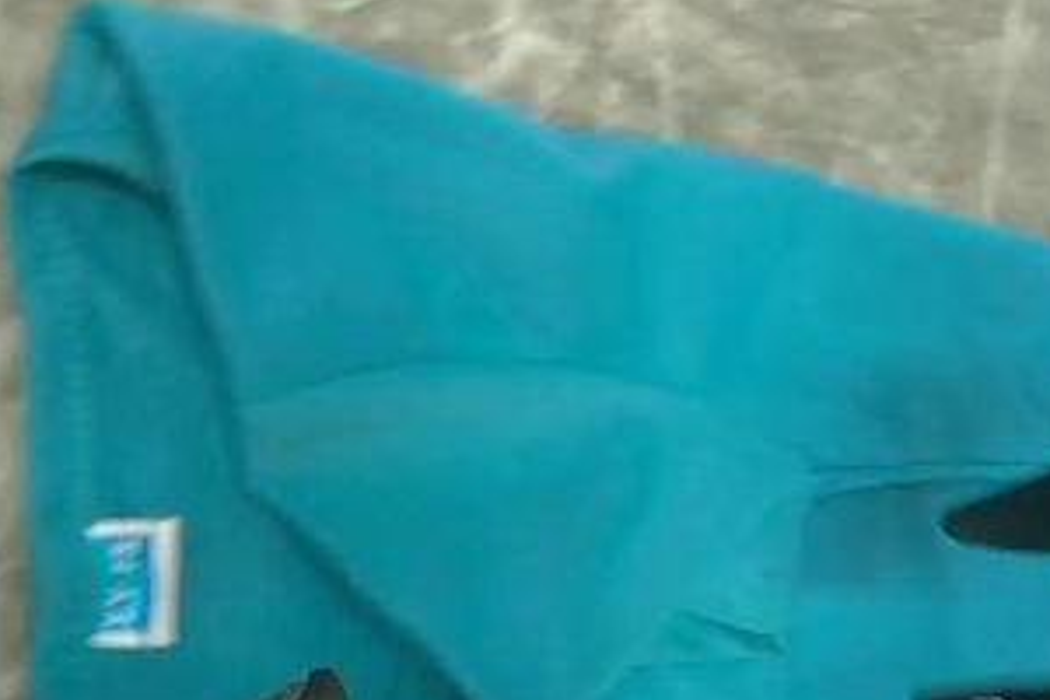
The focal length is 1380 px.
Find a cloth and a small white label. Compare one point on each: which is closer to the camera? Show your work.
Cloth: pixel (540, 428), depth ≈ 33.9 cm
Small white label: pixel (134, 551), depth ≈ 28.0 cm
Depths: 28.0 < 33.9
Closer: small white label
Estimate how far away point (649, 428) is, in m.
0.362
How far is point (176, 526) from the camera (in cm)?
28.6
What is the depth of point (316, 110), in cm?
29.7
